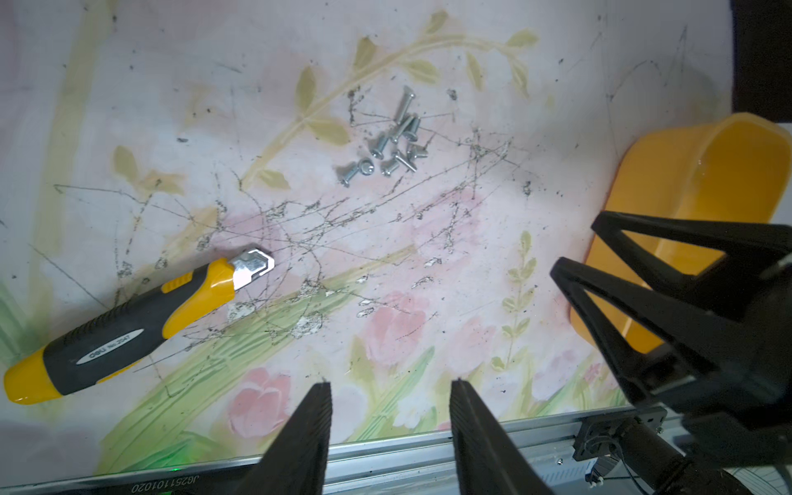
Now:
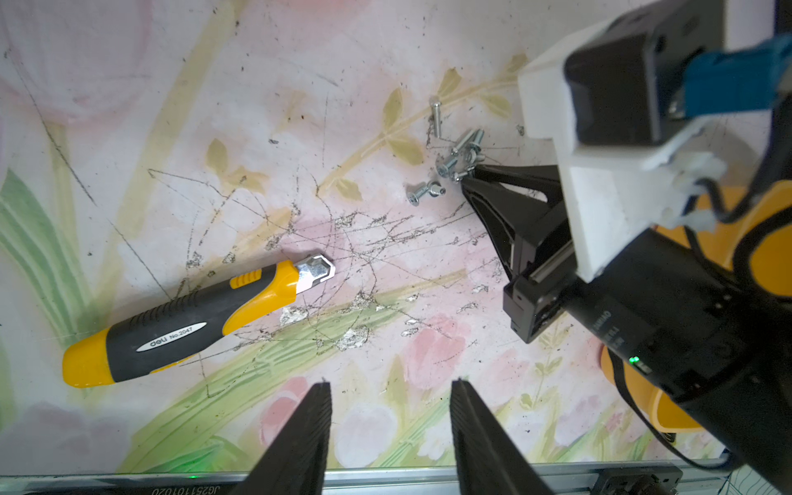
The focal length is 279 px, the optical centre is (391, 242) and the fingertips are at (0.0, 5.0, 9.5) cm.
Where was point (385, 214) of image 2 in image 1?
[318, 200]
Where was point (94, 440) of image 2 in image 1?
[64, 448]
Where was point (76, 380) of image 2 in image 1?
[22, 398]
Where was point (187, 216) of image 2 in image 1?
[107, 227]
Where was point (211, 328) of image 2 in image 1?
[150, 333]
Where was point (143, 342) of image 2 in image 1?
[81, 355]
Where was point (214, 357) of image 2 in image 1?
[167, 359]
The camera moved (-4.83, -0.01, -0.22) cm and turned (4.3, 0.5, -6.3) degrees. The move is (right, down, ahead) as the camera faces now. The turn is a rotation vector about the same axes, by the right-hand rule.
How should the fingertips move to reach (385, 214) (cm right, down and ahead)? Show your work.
Same point in image 1: (318, 200)
Lens distortion: small
Corrected for the turn = (318, 200) rotated by (-4.3, -0.5, 6.3) degrees = (320, 213)
Disparity in x = 320 − 385 = -65 px
Pixels from centre = 320 − 391 = -71 px
Depth = (focal length × move right − pixels from centre × move ahead) / disparity = (279 × (-4.83) − (-71) × (-0.22)) / (-65) = (-1347.57 − 15.62) / (-65) = -1363.19 / (-65) = 21.0 cm
Right of the camera = (x − centre x) × depth / focal length = (385 − 391) × 21.0 / 279 = -0.5 cm
Down from the camera = (y − centre y) × depth / focal length = (214 − 242) × 21.0 / 279 = -2.1 cm
Offset = (right, down, depth) − fingertips = (-0.5, -2.1, 21.0) − (0.0, 5.0, 9.5) = (-0.5, -7.1, 11.5) cm
Would closing now pinch that exact spot? no
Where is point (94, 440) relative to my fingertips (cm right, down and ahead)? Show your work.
Same point in image 1: (64, 448)
Lens distortion: small
Corrected for the turn = (64, 448) rotated by (-4.3, -0.5, 6.3) degrees = (16, 444)
Disparity in x = 16 − 94 = -78 px
Pixels from centre = 16 − 391 = -375 px
Depth = (focal length × move right − pixels from centre × move ahead) / disparity = (279 × (-4.83) − (-375) × (-0.22)) / (-78) = (-1347.57 − 82.5) / (-78) = -1430.07 / (-78) = 18.3 cm
Right of the camera ≈ -19.5 cm
Down from the camera ≈ 12.3 cm
Offset = (right, down, depth) − fingertips = (-19.5, 12.3, 18.3) − (0.0, 5.0, 9.5) = (-19.5, 7.3, 8.8) cm
Would closing now pinch that exact spot? no
